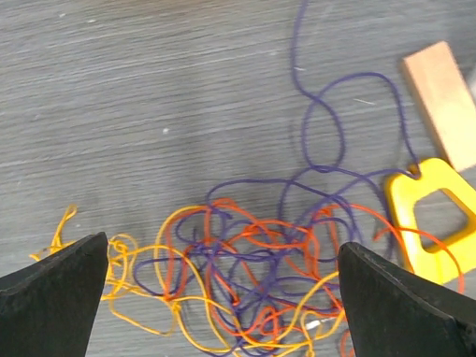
[request] Tell me the actual length of the tan block. [m] Format: JSON
[reply] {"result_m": 0.076}
[request] How far away from the viewer does the tan block sit, in m? Format: JSON
[reply] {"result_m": 0.238}
